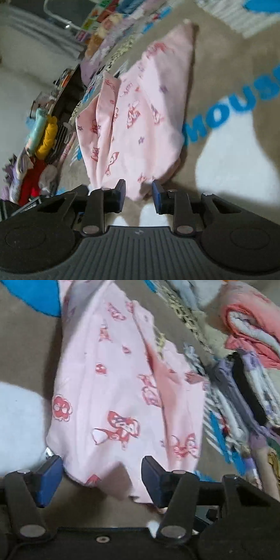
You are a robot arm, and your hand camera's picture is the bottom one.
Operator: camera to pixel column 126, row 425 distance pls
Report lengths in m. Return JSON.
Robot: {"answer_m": 0.203}
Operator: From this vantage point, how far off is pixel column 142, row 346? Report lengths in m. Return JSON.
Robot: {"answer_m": 0.311}
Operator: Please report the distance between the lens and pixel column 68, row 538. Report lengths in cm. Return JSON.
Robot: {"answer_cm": 5.7}
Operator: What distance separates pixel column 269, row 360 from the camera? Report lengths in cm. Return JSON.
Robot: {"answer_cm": 60.2}
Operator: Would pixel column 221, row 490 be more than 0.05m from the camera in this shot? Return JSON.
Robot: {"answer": true}
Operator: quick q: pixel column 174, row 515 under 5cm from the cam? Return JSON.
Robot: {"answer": false}
